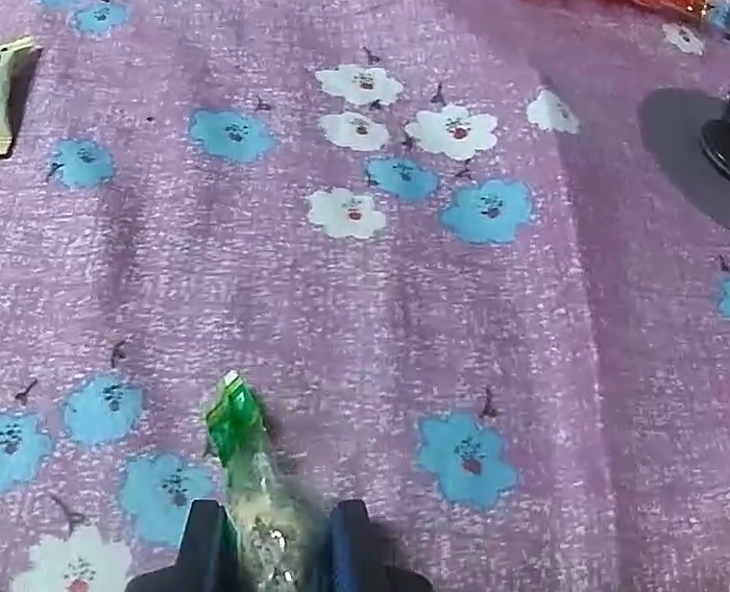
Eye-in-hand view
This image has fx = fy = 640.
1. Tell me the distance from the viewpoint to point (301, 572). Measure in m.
About 0.102m.
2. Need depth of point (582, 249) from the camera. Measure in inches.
6.4in, roughly.
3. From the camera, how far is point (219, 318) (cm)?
Somewhere near 15.0cm.
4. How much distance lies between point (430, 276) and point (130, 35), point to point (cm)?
About 14.8cm, straight-line.
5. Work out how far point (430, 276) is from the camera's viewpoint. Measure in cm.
The depth is 16.4cm.
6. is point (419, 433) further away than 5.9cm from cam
Yes
